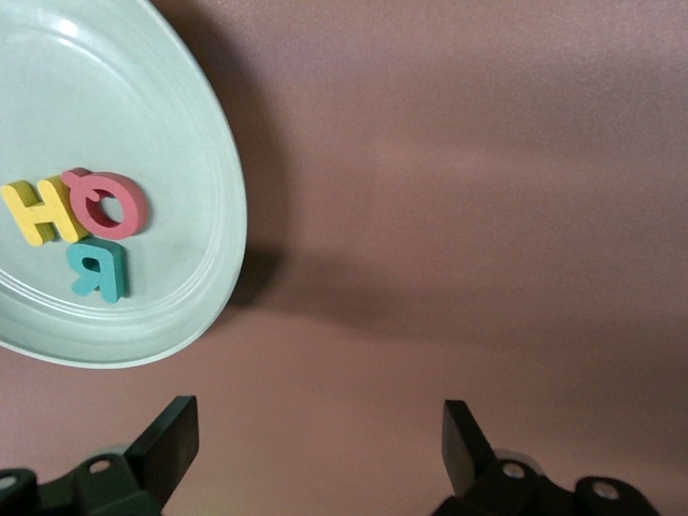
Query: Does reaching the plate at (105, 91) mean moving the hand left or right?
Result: left
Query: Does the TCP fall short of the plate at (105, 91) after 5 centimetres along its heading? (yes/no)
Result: no
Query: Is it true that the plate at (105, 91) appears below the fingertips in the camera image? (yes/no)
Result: no
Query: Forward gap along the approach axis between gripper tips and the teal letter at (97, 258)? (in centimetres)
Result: 4.8
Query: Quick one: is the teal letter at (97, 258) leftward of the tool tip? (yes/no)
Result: yes
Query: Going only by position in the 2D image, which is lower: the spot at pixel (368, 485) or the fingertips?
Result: the spot at pixel (368, 485)
